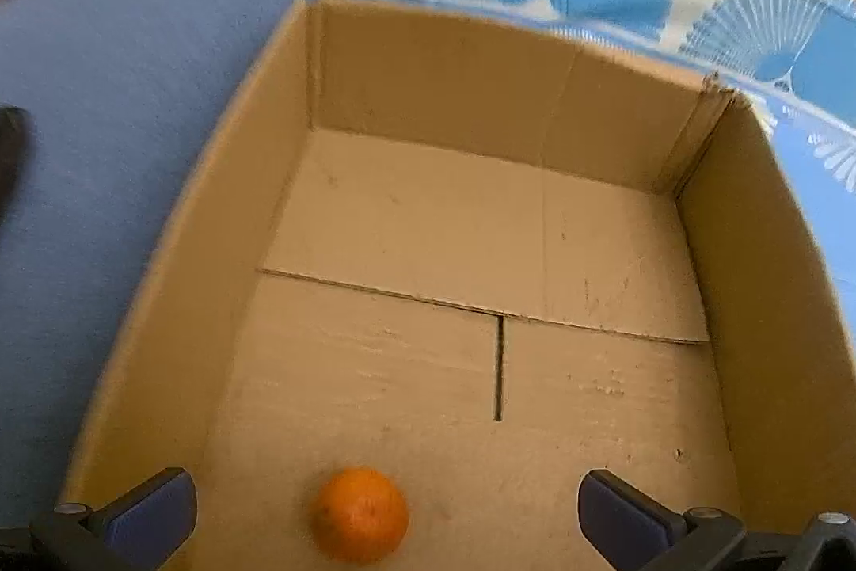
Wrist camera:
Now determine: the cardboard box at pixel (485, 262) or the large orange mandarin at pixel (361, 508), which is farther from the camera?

Probably the cardboard box.

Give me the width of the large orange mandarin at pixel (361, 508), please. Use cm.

Approximately 4 cm.

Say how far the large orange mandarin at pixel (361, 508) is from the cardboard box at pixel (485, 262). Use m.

They're about 0.17 m apart.

